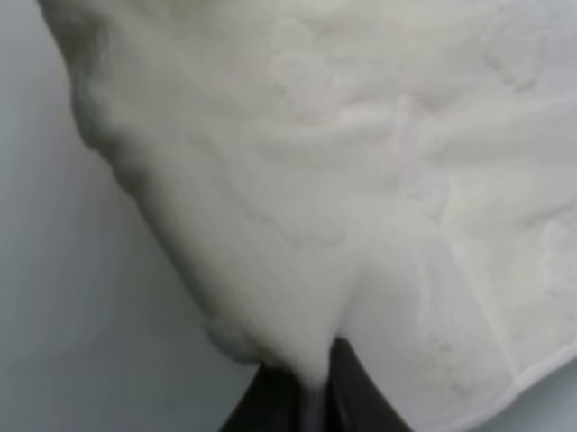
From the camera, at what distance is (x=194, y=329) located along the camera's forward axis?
0.662 feet

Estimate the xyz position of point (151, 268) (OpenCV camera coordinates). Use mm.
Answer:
(-50, 18, 198)

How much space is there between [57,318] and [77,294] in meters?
0.011

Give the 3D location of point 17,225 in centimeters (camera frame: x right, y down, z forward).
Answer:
(-9.4, 0.3, 19.1)

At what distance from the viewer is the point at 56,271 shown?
0.194 metres

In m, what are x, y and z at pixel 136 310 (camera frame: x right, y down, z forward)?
(-0.055, 0.033, 0.198)

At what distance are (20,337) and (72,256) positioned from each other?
0.033 metres

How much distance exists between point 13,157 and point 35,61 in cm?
3.4

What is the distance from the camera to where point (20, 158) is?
19.0 cm

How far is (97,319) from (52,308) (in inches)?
0.62

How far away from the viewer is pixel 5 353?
193 millimetres

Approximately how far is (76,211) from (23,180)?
0.065 feet

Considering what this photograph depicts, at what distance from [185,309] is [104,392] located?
0.133 feet

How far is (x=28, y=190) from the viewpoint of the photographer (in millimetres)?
191

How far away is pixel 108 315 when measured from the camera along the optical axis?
197 mm

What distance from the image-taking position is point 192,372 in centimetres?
20.2

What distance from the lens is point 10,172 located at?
0.623 ft

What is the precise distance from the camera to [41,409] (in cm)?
19.5
